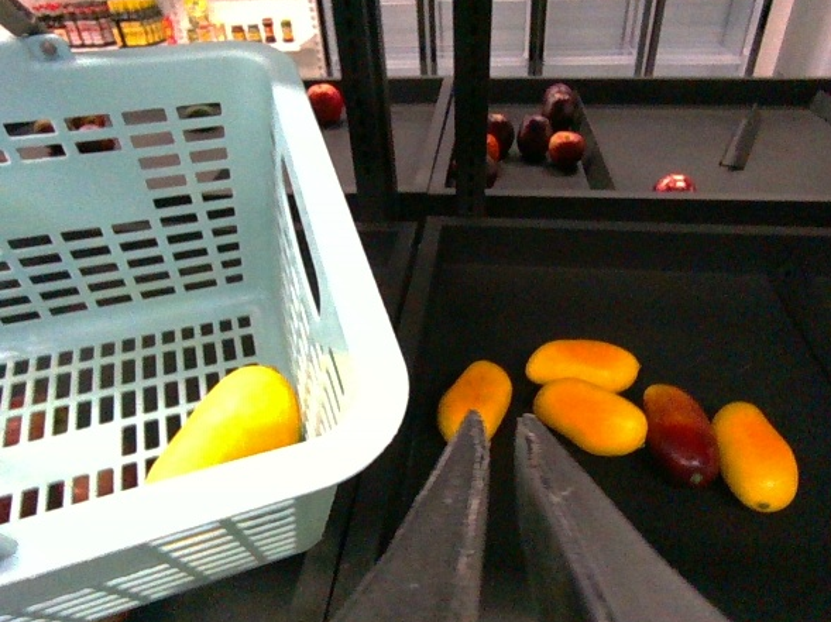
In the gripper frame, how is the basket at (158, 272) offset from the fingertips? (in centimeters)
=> Using the gripper's own axes, the move from the fingertips to the basket at (158, 272) is 22.2 centimeters to the left, 11.2 centimeters down and 28.7 centimeters forward.
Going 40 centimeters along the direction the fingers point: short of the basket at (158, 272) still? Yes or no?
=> no
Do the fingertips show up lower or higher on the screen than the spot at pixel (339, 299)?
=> In the image, the fingertips appear lower than the spot at pixel (339, 299).
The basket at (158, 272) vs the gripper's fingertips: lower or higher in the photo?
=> The basket at (158, 272) is higher in the photo.
